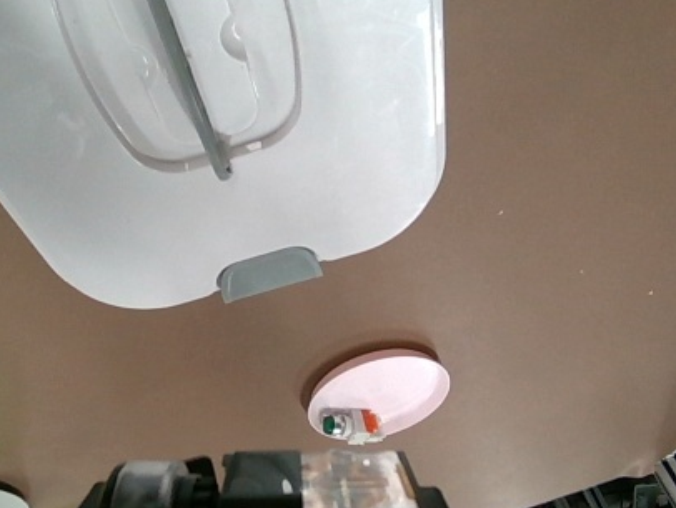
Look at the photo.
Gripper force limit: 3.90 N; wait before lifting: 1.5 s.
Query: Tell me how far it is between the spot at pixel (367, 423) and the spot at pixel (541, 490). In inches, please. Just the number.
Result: 21.8
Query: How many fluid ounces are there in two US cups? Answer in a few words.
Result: 16 US fluid ounces
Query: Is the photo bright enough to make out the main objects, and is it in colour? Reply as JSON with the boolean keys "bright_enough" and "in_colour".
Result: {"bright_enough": true, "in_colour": true}
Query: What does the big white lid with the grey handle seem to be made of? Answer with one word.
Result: Plastic
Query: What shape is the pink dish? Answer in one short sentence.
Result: The pink dish is round, though it looks oval from this angle.
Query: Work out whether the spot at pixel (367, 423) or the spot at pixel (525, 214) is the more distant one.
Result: spot at pixel (367, 423)
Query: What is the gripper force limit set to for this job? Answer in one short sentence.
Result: The gripper force limit is set to 3.90 N.
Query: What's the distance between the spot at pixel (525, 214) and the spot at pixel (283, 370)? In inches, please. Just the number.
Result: 12.5
